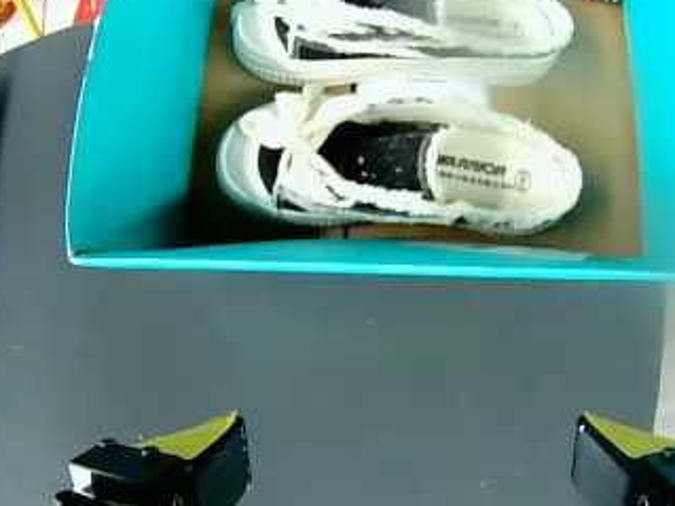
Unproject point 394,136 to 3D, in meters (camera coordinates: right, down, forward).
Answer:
(0.035, -0.075, 0.280)

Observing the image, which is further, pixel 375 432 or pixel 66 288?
pixel 66 288

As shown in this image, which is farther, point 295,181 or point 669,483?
point 295,181

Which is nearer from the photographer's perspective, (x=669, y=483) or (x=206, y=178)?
(x=669, y=483)

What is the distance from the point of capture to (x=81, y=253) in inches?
9.09

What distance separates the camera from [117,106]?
25.7cm

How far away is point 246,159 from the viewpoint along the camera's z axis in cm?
30.5

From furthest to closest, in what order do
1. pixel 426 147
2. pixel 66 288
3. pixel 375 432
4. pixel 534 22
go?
pixel 66 288
pixel 375 432
pixel 534 22
pixel 426 147

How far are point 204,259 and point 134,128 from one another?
5.35 inches

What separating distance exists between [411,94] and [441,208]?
72mm

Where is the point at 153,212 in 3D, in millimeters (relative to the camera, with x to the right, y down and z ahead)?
(-138, -30, 312)

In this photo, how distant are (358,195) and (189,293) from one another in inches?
7.94

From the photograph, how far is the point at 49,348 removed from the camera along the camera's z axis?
0.41m

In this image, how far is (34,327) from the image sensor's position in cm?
41.0

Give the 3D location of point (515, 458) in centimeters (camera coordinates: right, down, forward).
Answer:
(14.6, 17.6, 33.0)

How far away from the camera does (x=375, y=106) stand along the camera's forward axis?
10.59 inches

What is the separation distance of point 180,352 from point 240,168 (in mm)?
177

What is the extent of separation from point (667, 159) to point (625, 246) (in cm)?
8.2

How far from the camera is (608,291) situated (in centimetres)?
31.9

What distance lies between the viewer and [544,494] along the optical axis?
12.76 inches

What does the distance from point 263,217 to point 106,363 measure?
0.750ft

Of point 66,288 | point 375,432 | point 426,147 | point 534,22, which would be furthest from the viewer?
point 66,288

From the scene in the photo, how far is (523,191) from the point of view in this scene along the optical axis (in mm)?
299
